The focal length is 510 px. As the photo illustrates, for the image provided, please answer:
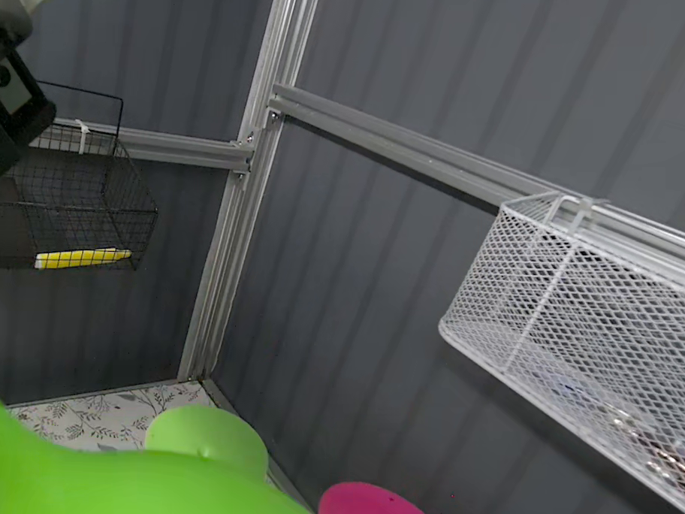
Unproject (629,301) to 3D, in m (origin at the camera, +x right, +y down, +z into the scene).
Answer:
(0.168, 0.029, 0.386)

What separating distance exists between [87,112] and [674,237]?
0.583 metres

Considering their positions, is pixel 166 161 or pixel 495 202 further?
pixel 166 161

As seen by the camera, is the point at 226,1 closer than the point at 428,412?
No

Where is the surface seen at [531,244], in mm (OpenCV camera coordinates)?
(123, -6, 417)

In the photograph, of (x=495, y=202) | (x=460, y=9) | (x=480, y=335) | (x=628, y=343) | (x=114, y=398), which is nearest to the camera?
(x=628, y=343)

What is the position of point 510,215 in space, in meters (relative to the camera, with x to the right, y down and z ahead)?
(0.112, -0.026, 0.427)

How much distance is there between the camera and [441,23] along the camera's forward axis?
616mm

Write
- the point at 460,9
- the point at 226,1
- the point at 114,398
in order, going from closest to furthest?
the point at 460,9 < the point at 226,1 < the point at 114,398

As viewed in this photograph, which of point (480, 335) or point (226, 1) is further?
point (226, 1)

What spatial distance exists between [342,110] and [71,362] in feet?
1.759

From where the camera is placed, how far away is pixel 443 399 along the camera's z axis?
60.6cm

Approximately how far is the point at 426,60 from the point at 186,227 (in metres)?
0.393

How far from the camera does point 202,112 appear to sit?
718 mm

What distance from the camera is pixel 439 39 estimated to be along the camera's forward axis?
617mm

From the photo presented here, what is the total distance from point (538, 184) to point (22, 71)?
1.538 ft

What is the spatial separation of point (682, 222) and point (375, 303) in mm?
290

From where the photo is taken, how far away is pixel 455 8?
23.81 inches

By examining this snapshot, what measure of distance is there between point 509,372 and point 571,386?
37 mm

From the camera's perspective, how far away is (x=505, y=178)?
1.795ft

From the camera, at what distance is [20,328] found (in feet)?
2.095

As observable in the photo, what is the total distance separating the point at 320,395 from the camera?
2.386 ft

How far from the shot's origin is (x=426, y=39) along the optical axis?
62.8 cm
